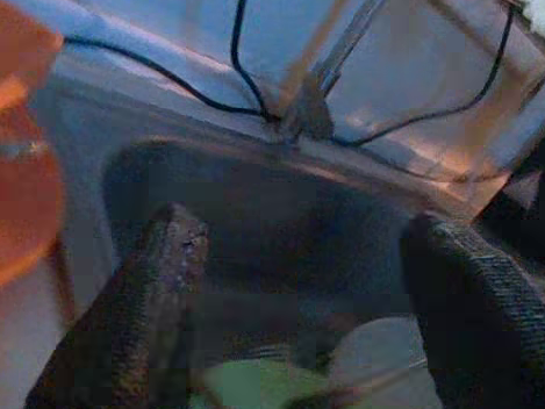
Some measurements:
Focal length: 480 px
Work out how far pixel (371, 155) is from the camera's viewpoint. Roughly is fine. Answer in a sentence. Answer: The z-distance from the camera to pixel (371, 155) is 0.59 metres.
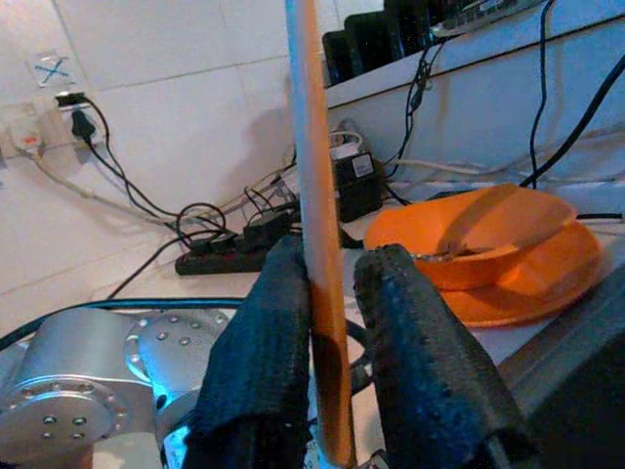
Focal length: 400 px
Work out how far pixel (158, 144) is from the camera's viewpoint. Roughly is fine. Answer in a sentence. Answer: The z-distance from the camera to pixel (158, 144) is 0.72 metres.
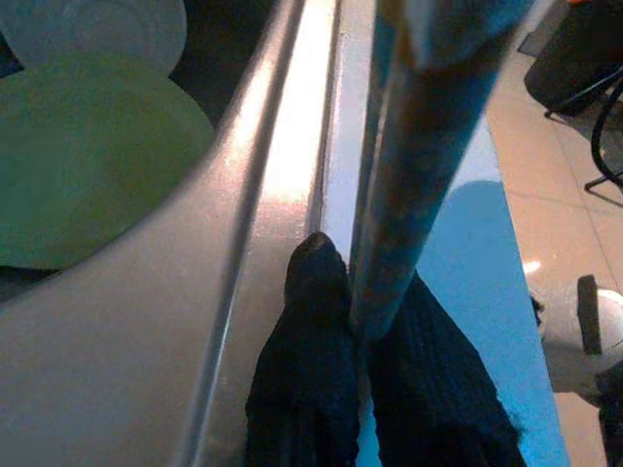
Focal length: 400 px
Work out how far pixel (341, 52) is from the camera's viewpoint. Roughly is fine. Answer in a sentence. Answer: The z-distance from the camera to pixel (341, 52) is 0.20 metres.
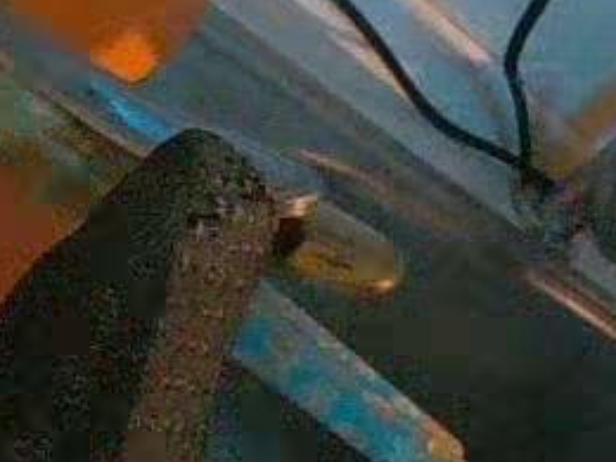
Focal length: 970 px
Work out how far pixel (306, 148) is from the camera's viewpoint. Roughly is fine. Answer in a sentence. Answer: The z-distance from the camera to pixel (306, 148) is 0.33 metres.
